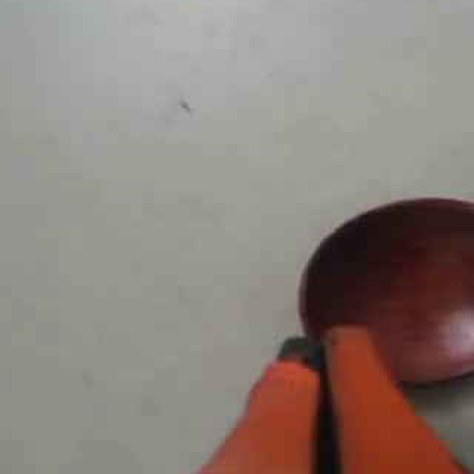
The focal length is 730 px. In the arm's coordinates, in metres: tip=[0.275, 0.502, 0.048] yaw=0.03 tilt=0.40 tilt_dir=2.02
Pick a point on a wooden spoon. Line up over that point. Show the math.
Wooden spoon: pixel (440, 282)
Spot straight below the gripper: (357, 341)
Error right in the image ≈ 0.018 m
Error up in the image ≈ 0.015 m
Image right, in the arm's axes = (cos(yaw), sin(yaw)) = (cos(0.03), sin(0.03)) = (1.000, 0.030)
Image up, in the arm's axes = (-sin(yaw), cos(yaw)) = (-0.030, 1.000)
Move = error right × image right + error up × image up = 0.018 × (1.000, 0.030) + 0.015 × (-0.030, 1.000) = (0.018, 0.016) m
Target = tip + move = (0.275, 0.502) + (0.018, 0.016) = (0.293, 0.518) m
Distance to move = √(0.018² + 0.016²) = 0.024 m
Lined up already (within 0.02 m)? 0.024 ≥ 0.02, so no
